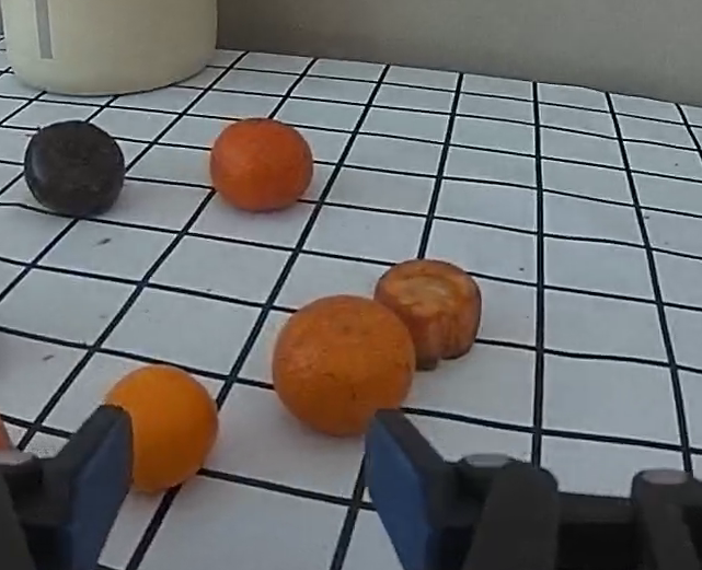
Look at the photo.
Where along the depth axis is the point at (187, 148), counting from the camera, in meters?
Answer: Looks like 0.39 m.
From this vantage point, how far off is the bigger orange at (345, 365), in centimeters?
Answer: 21 cm, roughly.
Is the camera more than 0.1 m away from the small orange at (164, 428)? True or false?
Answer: true
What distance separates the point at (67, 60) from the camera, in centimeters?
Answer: I'd say 42 cm.
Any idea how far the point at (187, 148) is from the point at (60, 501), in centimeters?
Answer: Roughly 32 cm in a straight line.
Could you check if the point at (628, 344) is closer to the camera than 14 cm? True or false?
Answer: false
